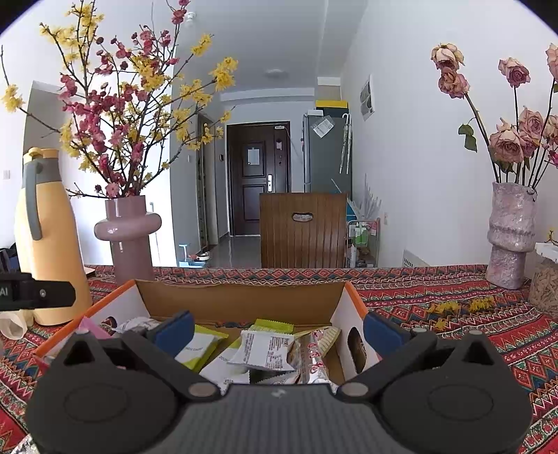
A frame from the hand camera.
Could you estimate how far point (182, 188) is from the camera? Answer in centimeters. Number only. 287.8
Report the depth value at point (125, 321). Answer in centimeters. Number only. 30.0
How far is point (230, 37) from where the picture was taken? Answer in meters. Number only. 2.119
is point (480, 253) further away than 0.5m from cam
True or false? True.
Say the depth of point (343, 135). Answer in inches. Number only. 108.1
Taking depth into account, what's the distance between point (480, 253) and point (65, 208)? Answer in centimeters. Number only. 114.4
